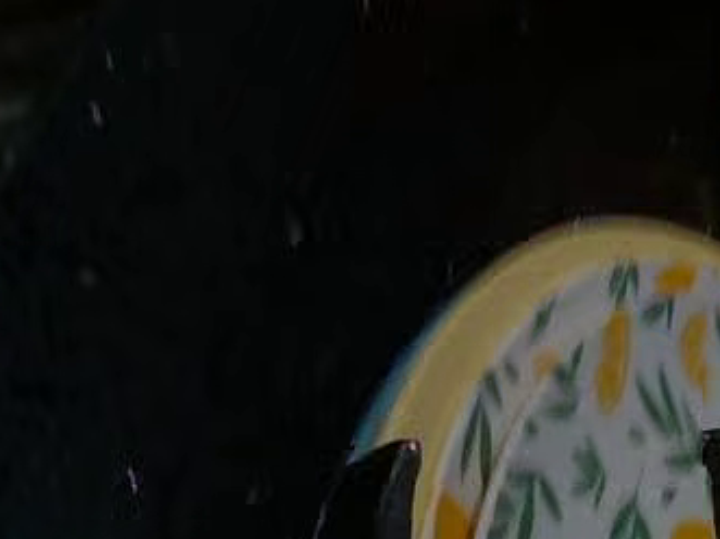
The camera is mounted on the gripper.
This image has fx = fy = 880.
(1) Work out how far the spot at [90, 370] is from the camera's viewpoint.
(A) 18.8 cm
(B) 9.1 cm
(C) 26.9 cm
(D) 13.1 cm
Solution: (D)
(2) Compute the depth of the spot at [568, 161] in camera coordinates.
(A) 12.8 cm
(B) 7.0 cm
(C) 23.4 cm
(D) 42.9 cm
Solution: (C)
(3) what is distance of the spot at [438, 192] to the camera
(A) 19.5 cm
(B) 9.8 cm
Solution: (A)
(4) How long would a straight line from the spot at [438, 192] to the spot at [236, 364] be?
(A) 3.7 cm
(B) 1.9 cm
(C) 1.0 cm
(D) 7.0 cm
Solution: (D)
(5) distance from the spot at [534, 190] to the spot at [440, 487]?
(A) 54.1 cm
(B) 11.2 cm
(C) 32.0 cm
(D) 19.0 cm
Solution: (B)
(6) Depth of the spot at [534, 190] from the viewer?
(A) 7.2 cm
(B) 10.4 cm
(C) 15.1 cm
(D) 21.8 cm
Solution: (D)
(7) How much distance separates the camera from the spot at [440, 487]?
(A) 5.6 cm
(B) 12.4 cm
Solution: (B)
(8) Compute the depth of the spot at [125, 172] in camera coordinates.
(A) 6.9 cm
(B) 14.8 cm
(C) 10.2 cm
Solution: (B)
